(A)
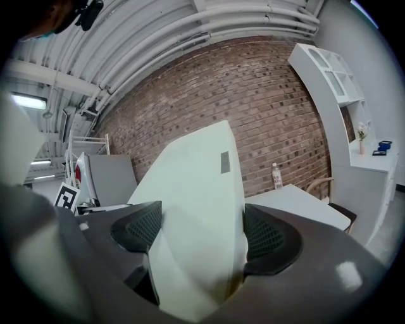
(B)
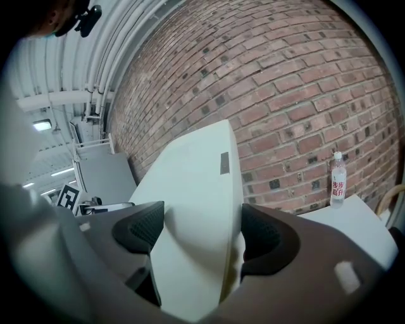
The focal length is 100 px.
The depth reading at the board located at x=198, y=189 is ninety-eight millimetres.
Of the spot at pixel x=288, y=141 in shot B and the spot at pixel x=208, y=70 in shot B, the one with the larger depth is the spot at pixel x=208, y=70 in shot B.
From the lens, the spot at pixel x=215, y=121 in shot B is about four hundred six millimetres away.
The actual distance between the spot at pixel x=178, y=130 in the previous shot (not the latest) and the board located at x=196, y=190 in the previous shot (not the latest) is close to nine hundred five millimetres.
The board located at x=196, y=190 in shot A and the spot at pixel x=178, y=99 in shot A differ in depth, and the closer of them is the board located at x=196, y=190 in shot A.
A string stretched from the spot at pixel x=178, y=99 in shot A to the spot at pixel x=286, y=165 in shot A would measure one thousand two hundred forty-three millimetres.
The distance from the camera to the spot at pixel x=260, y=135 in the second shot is three hundred twenty-eight millimetres.
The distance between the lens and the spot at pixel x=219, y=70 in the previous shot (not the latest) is seven hundred eighty millimetres.
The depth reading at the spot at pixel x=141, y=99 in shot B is six hundred fifty-nine millimetres.
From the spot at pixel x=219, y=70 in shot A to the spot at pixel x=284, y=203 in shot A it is one thousand three hundred six millimetres.
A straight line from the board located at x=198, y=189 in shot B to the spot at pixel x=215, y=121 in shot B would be three hundred seventy-two millimetres long.
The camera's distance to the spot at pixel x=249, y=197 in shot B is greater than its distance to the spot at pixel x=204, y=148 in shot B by two hundred sixty-seven millimetres.
